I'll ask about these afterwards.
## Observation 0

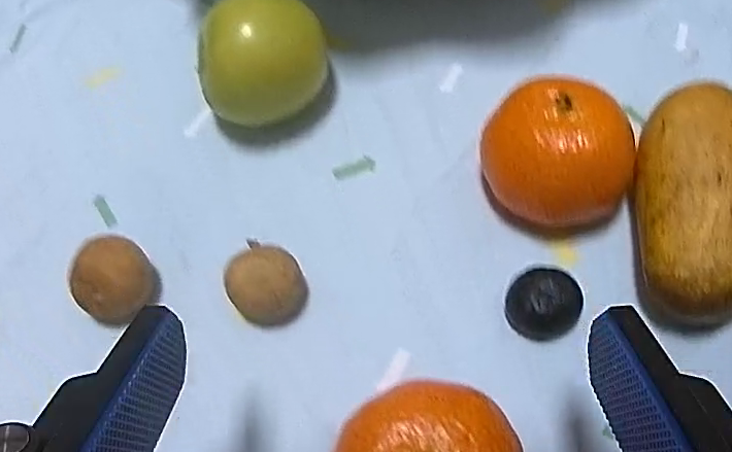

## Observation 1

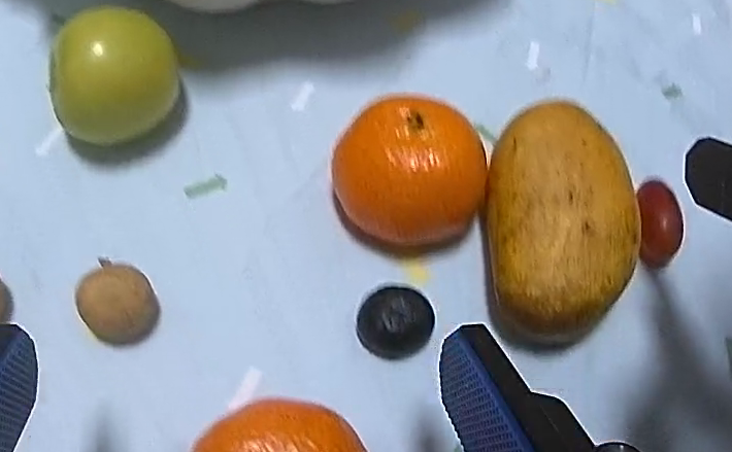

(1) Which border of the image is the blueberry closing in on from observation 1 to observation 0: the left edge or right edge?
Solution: right edge
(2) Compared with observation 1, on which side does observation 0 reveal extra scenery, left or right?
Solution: left
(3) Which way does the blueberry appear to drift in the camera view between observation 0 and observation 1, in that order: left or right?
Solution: left
